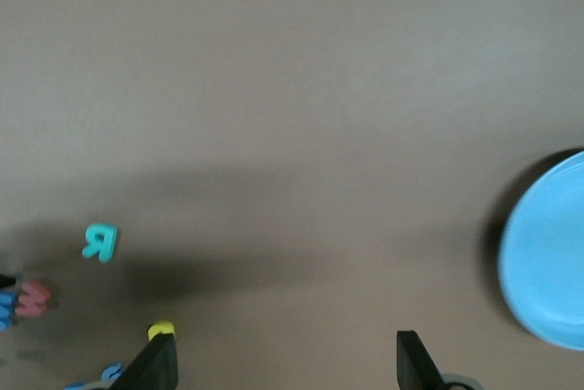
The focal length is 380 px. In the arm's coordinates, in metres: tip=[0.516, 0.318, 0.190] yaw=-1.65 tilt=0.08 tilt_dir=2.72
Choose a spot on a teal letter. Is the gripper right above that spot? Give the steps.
Teal letter: at (100, 233)
Where the gripper would land: (303, 224)
Offset right in the picture ≈ -0.194 m
Offset up in the picture ≈ -0.005 m
Picture right, in the arm's axes = (cos(yaw), sin(yaw)) = (cos(-1.65), sin(-1.65)) = (-0.079, -0.997)
Picture up, in the arm's axes = (-sin(yaw), cos(yaw)) = (0.997, -0.079)
Move = offset right × picture right + offset up × picture up = -0.194 × (-0.079, -0.997) + (-0.005) × (0.997, -0.079) = (0.010, 0.194) m
Goal = tip + move = (0.516, 0.318) + (0.010, 0.194) = (0.526, 0.512) m
Length of the move = √(0.010² + 0.194²) = 0.194 m
Lined up (within 0.02 m)? 0.194 ≥ 0.02, so no
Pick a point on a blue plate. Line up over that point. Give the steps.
Blue plate: at (560, 242)
Where the gripper would land: (303, 224)
Offset right in the picture ≈ 0.243 m
Offset up in the picture ≈ -0.019 m
Picture right, in the arm's axes = (cos(yaw), sin(yaw)) = (cos(-1.65), sin(-1.65)) = (-0.079, -0.997)
Picture up, in the arm's axes = (-sin(yaw), cos(yaw)) = (0.997, -0.079)
Move = offset right × picture right + offset up × picture up = 0.243 × (-0.079, -0.997) + (-0.019) × (0.997, -0.079) = (-0.038, -0.241) m
Goal = tip + move = (0.516, 0.318) + (-0.038, -0.241) = (0.478, 0.077) m
Length of the move = √((-0.038)² + (-0.241)²) = 0.244 m
Lined up already (within 0.02 m)? 0.244 ≥ 0.02, so no
